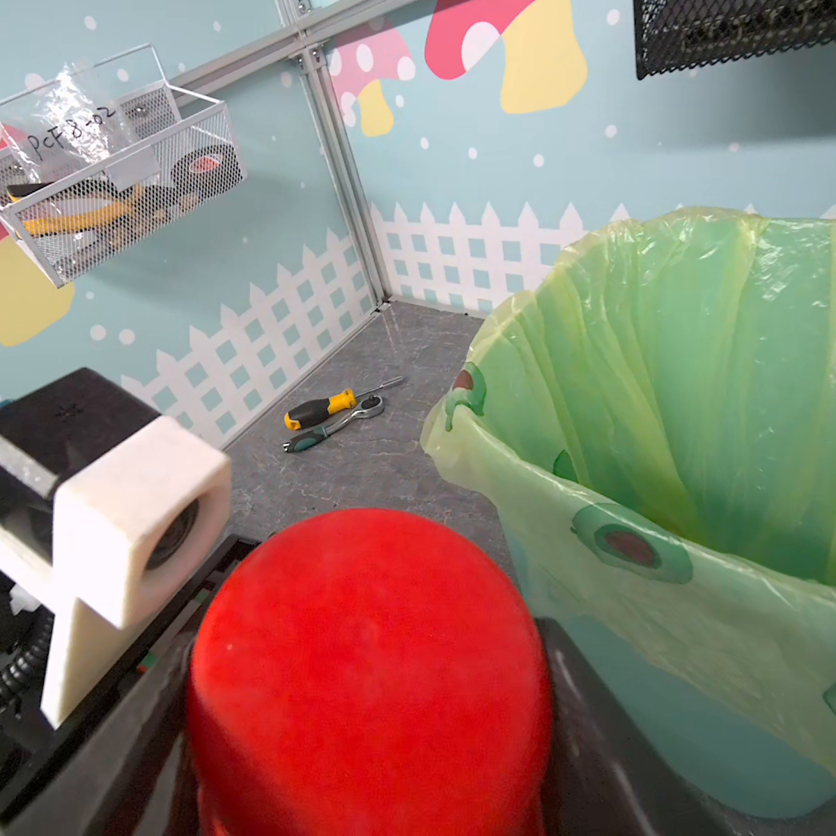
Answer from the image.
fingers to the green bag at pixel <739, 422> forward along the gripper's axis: 20.2 centimetres.
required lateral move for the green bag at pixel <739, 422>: Right.
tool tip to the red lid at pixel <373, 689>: 1.7 centimetres.
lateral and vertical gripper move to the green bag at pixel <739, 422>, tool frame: Right 24.4 centimetres, down 5.5 centimetres.
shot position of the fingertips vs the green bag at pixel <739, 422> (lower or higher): Lower.
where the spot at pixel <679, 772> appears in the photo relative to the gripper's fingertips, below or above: Below.
